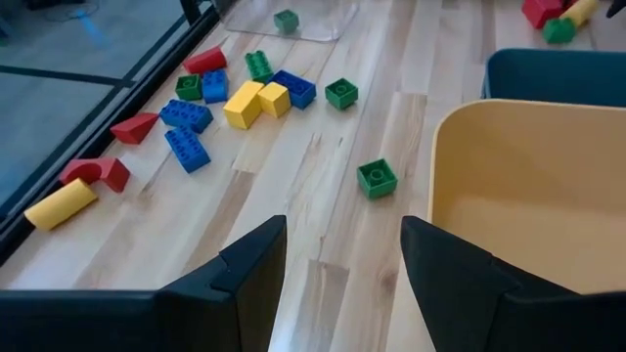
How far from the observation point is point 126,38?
7.659 feet

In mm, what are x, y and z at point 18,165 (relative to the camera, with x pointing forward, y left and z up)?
(1665, 1583, 69)

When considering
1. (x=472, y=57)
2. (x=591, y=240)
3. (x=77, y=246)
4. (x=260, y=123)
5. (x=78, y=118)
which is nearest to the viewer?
(x=591, y=240)

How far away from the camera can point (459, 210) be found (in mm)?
310

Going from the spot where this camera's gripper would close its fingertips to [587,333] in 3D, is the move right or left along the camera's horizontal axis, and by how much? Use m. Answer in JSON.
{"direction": "right", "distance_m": 0.026}

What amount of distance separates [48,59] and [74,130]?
0.963 m

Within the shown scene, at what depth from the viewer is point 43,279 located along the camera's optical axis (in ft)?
1.043

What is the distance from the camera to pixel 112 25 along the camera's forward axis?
2.481 meters

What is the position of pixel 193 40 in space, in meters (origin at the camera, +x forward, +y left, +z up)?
(0.549, 0.214, 0.241)

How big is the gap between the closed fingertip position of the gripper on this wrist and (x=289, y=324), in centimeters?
19.6

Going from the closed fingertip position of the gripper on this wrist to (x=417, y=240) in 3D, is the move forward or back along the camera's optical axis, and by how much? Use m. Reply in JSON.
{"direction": "back", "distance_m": 0.017}

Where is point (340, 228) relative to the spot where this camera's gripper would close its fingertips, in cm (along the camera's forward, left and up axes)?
(21.1, -1.5, -3.1)

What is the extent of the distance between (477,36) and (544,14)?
9.8 cm

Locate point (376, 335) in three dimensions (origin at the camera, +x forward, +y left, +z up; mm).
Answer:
(259, -50, -129)

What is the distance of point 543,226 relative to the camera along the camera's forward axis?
0.960 feet

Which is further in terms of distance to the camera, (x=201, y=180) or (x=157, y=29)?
(x=157, y=29)

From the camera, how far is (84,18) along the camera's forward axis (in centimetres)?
261.0

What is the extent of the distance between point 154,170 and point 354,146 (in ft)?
0.820

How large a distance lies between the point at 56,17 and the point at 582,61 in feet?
11.896

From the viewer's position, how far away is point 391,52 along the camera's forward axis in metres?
0.487

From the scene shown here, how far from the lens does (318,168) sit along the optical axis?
1.208 ft

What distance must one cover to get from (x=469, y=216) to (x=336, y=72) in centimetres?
28.1

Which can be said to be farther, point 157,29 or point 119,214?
point 157,29

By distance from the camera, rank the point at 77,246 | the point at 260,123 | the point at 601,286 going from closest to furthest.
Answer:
1. the point at 601,286
2. the point at 77,246
3. the point at 260,123

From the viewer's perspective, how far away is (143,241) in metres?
0.333

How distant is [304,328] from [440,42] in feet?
1.486

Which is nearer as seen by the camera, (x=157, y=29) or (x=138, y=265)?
(x=138, y=265)
